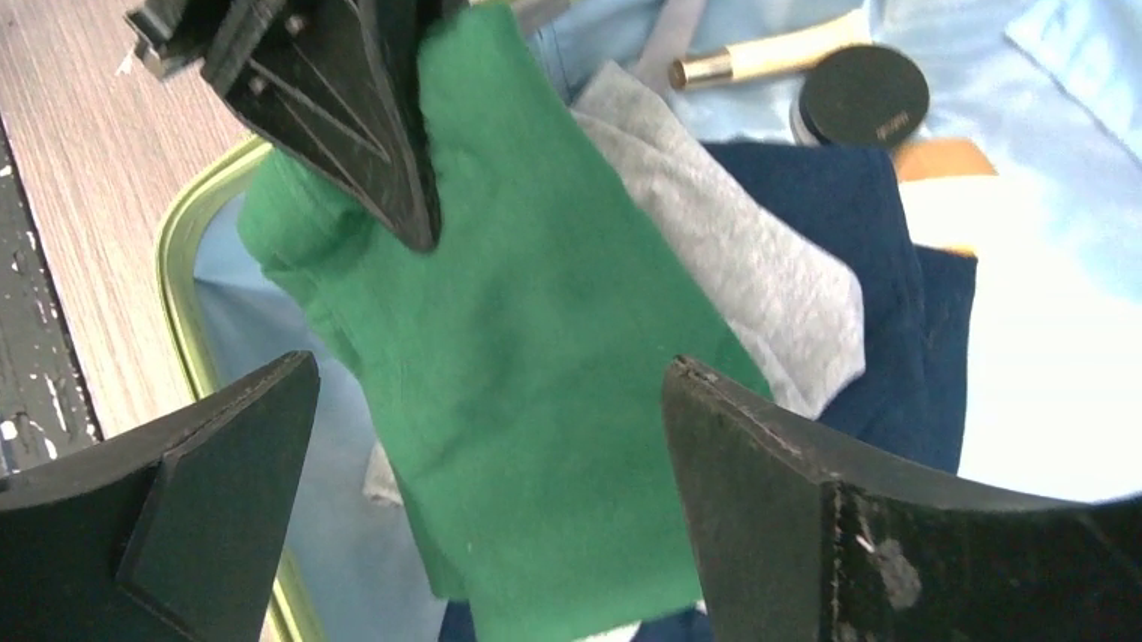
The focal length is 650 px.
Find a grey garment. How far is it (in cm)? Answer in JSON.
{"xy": [782, 289], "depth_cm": 30.0}
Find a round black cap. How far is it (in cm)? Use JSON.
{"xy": [864, 92], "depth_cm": 34.0}
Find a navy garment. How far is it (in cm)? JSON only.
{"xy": [825, 187], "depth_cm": 31.1}
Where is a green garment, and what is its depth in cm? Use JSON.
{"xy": [507, 337], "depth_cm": 21.9}
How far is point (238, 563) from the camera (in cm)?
10.6
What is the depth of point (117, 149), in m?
0.44
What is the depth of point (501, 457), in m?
0.24
